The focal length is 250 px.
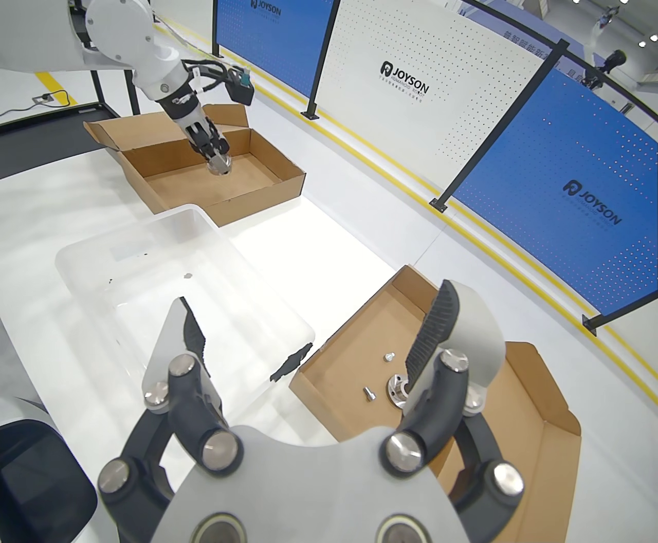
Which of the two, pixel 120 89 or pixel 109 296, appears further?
pixel 120 89

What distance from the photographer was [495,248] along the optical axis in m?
1.775

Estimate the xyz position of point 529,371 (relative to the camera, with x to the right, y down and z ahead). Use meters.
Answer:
(0.392, 0.175, 0.431)

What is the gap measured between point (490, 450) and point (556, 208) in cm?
205.2

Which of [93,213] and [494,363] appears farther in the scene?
[93,213]

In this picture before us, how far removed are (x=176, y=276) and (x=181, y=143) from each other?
335 millimetres

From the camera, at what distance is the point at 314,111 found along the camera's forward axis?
220.7 centimetres

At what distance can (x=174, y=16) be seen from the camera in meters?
2.697

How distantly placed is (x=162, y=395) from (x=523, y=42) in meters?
2.140

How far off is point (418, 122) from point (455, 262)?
41.53 inches

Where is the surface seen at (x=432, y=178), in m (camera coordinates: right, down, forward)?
(0.902, -0.749, 1.858)

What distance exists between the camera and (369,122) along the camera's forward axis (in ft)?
6.414

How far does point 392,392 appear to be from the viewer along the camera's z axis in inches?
15.68

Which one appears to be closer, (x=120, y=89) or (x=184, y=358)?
(x=184, y=358)

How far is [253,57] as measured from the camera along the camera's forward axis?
2340mm

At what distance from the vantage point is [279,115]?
2.161 metres

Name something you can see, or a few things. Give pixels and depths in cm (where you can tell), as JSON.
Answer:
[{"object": "clear plastic bin", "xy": [153, 267]}, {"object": "flanged round metal hub", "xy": [398, 389], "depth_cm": 40.1}]

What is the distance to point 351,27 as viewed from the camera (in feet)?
5.444
